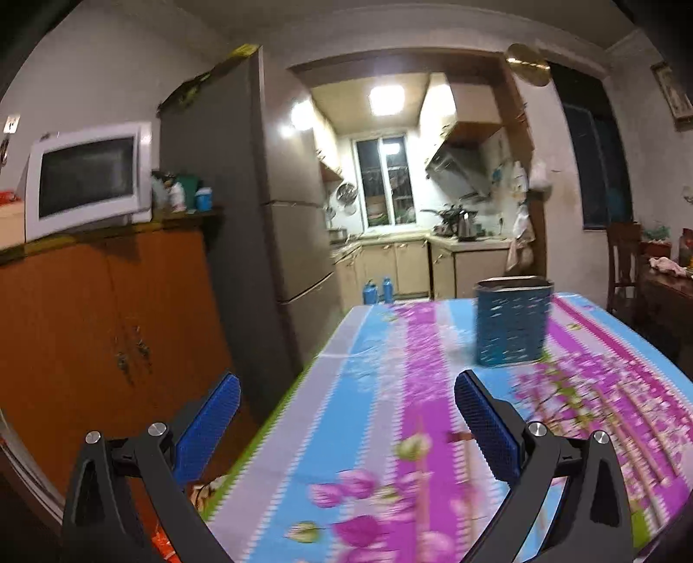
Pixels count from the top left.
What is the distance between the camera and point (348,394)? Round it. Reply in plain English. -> The range from the camera to point (348,394) is 0.42 m.
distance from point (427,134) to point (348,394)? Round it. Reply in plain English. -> Measured point to point, point (427,134) and point (348,394) are 2.94 m apart.
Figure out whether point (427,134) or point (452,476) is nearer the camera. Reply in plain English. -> Of point (452,476) and point (427,134), the one in front from the camera's view is point (452,476).
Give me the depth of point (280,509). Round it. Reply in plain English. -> From the lens, point (280,509) is about 0.21 m away.
